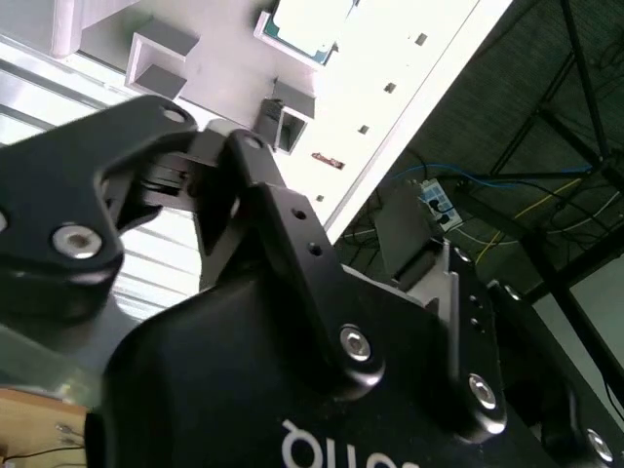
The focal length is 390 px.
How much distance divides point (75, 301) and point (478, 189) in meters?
1.41

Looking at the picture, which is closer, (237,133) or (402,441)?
(402,441)

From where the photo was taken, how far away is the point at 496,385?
79 mm

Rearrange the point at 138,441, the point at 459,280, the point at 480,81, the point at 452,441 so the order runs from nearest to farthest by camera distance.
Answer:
the point at 138,441 → the point at 452,441 → the point at 459,280 → the point at 480,81

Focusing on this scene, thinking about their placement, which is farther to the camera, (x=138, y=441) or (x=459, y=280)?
(x=459, y=280)

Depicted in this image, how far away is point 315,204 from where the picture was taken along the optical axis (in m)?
0.38

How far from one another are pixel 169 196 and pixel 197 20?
0.710ft

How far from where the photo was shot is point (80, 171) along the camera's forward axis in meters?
0.07

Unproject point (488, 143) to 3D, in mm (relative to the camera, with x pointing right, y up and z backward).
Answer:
(567, 281, -1219)

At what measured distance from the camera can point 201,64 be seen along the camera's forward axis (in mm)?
286

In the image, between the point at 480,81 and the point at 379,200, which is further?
the point at 379,200

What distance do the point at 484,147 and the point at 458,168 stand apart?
99mm

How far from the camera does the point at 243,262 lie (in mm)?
96

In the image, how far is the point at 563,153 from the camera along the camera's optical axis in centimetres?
122.9

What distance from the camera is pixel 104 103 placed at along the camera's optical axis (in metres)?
0.31

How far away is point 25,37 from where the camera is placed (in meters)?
0.15

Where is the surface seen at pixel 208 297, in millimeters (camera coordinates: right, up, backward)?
(-19, -12, -73)

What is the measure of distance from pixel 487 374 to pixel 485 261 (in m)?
1.61

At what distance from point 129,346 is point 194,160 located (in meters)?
0.06

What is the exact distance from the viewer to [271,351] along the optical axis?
0.07m

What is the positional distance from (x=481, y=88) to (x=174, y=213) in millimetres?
1035

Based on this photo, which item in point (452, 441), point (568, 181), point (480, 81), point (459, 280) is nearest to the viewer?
point (452, 441)

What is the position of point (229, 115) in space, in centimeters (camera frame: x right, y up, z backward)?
(-6.5, 9.5, -31.3)
